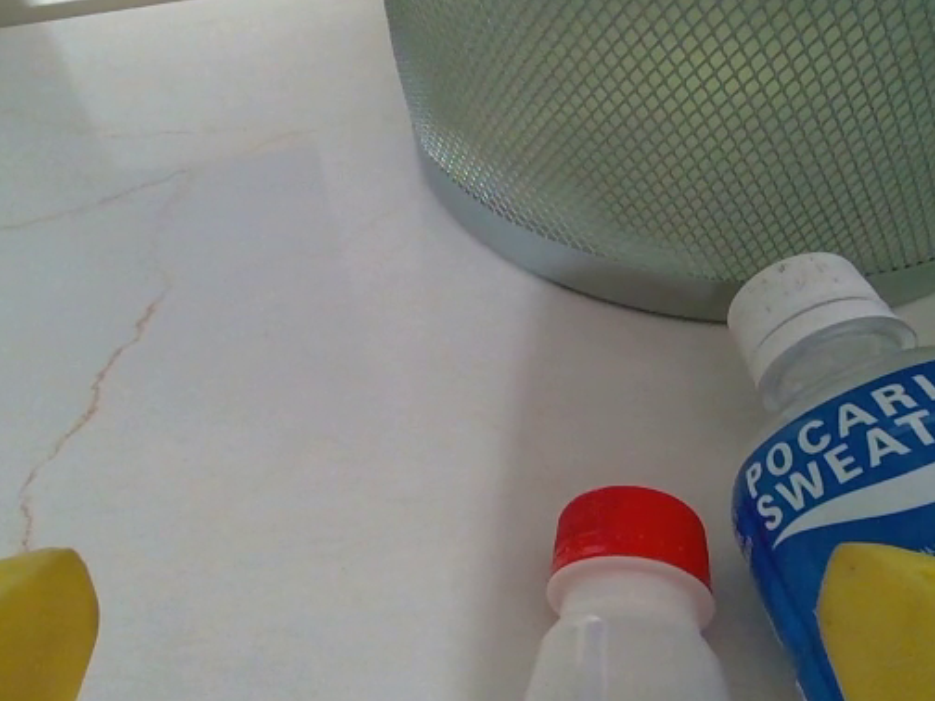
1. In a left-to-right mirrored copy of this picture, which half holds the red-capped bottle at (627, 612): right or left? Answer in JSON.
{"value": "left"}
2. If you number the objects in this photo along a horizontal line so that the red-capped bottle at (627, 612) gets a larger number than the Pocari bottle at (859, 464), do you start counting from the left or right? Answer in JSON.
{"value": "right"}
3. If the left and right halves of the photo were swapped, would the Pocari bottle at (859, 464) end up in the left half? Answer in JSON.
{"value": "yes"}
